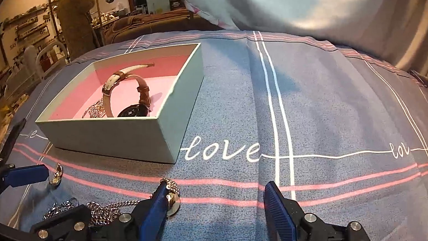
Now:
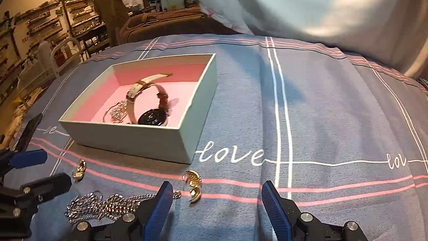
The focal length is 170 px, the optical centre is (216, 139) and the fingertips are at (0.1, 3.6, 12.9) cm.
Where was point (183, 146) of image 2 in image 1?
[164, 139]
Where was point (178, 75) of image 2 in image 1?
[160, 67]
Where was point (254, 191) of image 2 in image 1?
[253, 192]
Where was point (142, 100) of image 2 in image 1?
[122, 96]
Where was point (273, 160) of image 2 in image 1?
[271, 155]
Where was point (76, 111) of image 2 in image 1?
[54, 110]
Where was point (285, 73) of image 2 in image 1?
[276, 64]
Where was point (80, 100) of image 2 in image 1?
[59, 98]
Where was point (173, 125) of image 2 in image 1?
[151, 115]
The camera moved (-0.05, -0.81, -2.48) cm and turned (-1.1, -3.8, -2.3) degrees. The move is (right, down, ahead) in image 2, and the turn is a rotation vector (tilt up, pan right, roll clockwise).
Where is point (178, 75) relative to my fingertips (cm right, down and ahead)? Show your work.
Match in image 1: (160, 67)
Lens distortion: too large to triangulate
Depth by eye: about 25.2 cm
Right of the camera: about -6.1 cm
Down from the camera: about -10.1 cm
From the fingertips = (right, down, depth) - fingertips = (-6.1, -10.1, 25.2) - (0.1, 3.6, 12.9) = (-6.2, -13.7, 12.3) cm
Is that point where the fingertips would close? no
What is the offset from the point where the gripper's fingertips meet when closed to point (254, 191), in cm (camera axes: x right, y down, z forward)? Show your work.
Match in image 1: (253, 192)
Lens distortion: small
With the camera's turn undone = (253, 192) rotated by (1.1, 3.8, 2.3) degrees = (263, 191)
Disparity in x = 263 - 254 = 9 px, too small to triangulate
Depth by eye: about 14.3 cm
Right of the camera: about 3.4 cm
Down from the camera: about 4.6 cm
From the fingertips = (right, down, depth) - fingertips = (3.4, 4.6, 14.3) - (0.1, 3.6, 12.9) = (3.3, 1.0, 1.4) cm
Is that point where the fingertips would close? maybe
